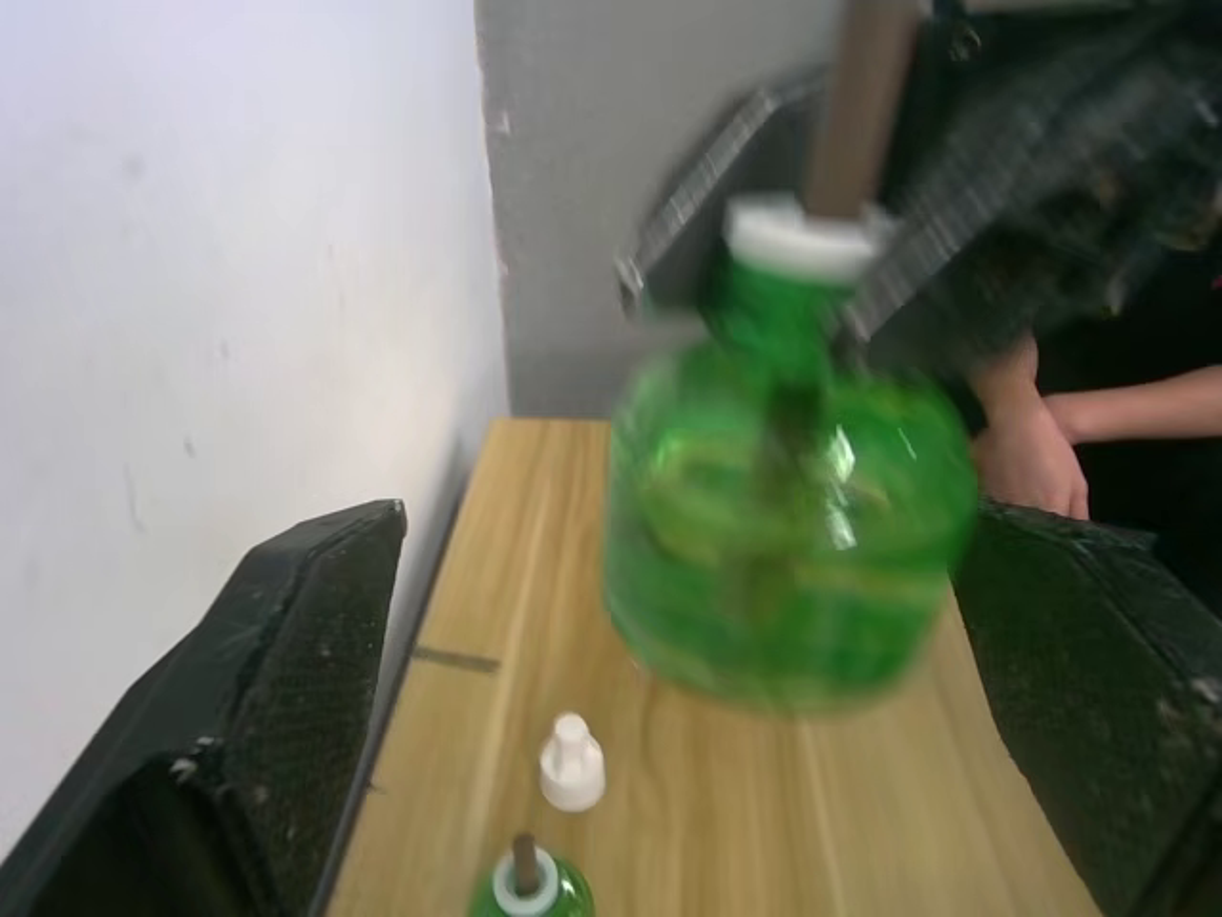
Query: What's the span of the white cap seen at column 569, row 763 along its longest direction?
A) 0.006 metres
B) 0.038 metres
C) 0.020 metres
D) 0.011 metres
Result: B
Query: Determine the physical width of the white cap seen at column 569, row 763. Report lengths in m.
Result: 0.025 metres
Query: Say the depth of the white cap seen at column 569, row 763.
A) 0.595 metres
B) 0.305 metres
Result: B
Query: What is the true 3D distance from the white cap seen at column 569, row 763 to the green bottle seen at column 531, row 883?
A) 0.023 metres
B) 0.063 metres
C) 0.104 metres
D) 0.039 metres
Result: B
